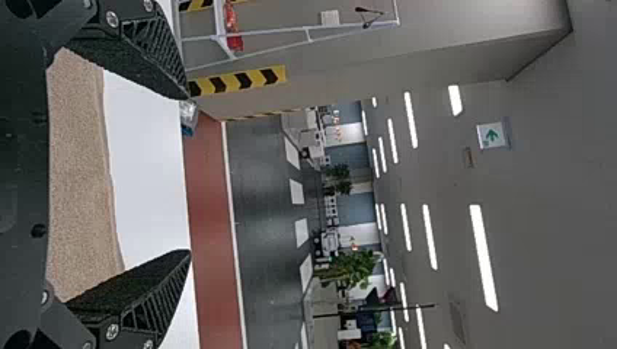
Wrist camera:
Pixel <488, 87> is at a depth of 11 ft.
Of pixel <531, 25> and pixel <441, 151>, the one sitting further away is pixel <441, 151>.
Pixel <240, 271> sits 11 ft from the camera.
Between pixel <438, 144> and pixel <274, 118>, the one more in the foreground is pixel <438, 144>.
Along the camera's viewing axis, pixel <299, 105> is 9 ft out.
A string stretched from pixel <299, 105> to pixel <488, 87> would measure 6 ft.
